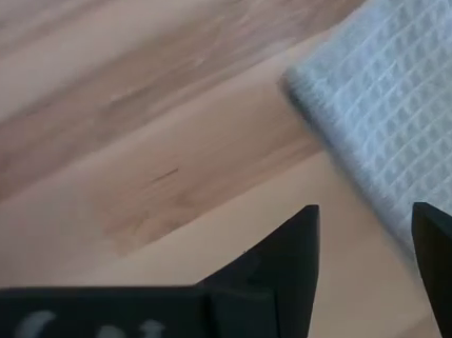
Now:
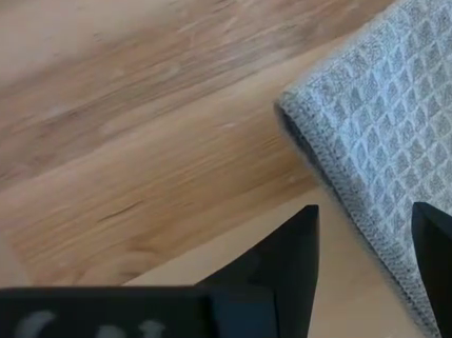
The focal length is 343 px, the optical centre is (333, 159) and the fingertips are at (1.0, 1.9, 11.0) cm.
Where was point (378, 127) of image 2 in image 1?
[367, 97]
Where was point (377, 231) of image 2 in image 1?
[371, 183]
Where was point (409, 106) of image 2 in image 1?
[394, 79]
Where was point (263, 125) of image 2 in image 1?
[275, 100]
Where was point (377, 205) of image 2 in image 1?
[371, 162]
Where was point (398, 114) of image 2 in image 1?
[384, 85]
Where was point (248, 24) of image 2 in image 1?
[258, 18]
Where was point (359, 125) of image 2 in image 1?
[350, 96]
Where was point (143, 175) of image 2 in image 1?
[183, 144]
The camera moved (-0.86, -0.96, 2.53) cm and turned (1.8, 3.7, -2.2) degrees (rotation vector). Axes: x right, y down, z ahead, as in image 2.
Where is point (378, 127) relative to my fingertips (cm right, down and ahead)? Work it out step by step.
Same point in image 1: (367, 97)
Lens distortion: small
Without the rotation = (367, 97) rotated by (-1.8, -3.7, 2.2) degrees = (347, 109)
Disparity in x = 347 − 378 = -31 px
Pixels from centre = 347 − 333 = 14 px
Depth = (focal length × move right − pixels from centre × move ahead) / disparity = (343 × (-0.86) − 14 × 2.53) / (-31) = (-294.98 − 35.42) / (-31) = -330.4 / (-31) = 10.7 cm
Right of the camera = (x − centre x) × depth / focal length = (378 − 333) × 10.7 / 343 = 1.4 cm
Down from the camera = (y − centre y) × depth / focal length = (127 − 159) × 10.7 / 343 = -1.0 cm
Offset = (right, down, depth) − fingertips = (1.4, -1.0, 10.7) − (1.0, 1.9, 11.0) = (0.4, -2.9, -0.3) cm
Would closing now pinch that exact spot? no
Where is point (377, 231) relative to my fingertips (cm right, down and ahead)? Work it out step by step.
Same point in image 1: (371, 183)
Lens distortion: small
Without the rotation = (371, 183) rotated by (-1.8, -3.7, 2.2) degrees = (348, 195)
Disparity in y = 195 − 231 = -36 px
Pixels from centre = 195 − 159 = 36 px
Depth = (focal length × move down − pixels from centre × move ahead) / disparity = (343 × (-0.96) − 36 × 2.53) / (-36) = (-329.28 − 91.08) / (-36) = -420.36 / (-36) = 11.7 cm
Right of the camera = (x − centre x) × depth / focal length = (377 − 333) × 11.7 / 343 = 1.5 cm
Down from the camera = (y − centre y) × depth / focal length = (231 − 159) × 11.7 / 343 = 2.5 cm
Offset = (right, down, depth) − fingertips = (1.5, 2.5, 11.7) − (1.0, 1.9, 11.0) = (0.5, 0.6, 0.7) cm
Would closing now pinch that exact spot? maybe
